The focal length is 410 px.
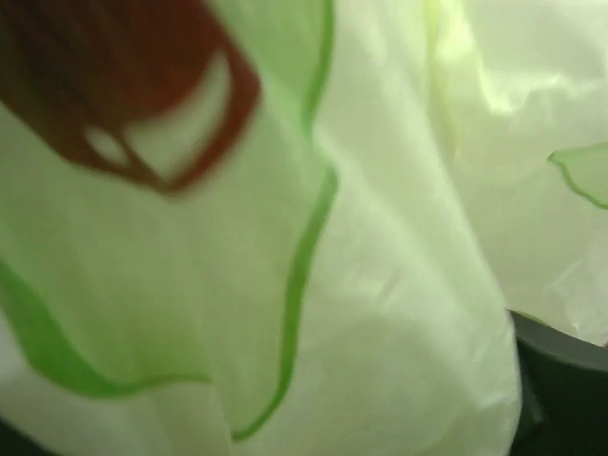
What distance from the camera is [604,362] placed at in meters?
0.065

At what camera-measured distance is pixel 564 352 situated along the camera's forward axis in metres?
0.072

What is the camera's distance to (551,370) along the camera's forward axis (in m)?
0.067

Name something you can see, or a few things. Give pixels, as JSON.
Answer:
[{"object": "bag", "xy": [347, 237]}]

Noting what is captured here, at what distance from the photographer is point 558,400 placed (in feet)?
0.213

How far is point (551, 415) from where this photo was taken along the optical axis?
0.068 metres
